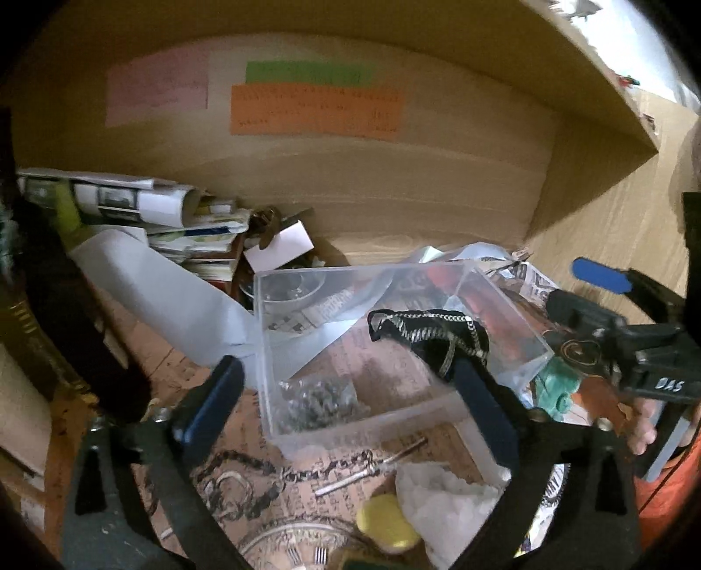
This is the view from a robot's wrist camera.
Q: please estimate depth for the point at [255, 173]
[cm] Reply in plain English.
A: From the lens, the point at [255, 173] is about 29.4 centimetres away.
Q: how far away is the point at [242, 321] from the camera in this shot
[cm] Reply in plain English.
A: The point at [242, 321] is at a depth of 25.7 centimetres.
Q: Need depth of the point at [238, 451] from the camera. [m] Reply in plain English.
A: The point at [238, 451] lies at roughly 0.174 metres from the camera.
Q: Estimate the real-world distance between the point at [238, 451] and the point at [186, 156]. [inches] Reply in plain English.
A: The point at [238, 451] and the point at [186, 156] are 12.5 inches apart.
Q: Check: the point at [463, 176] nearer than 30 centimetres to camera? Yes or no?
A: no
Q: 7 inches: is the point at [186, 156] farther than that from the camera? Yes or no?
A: yes
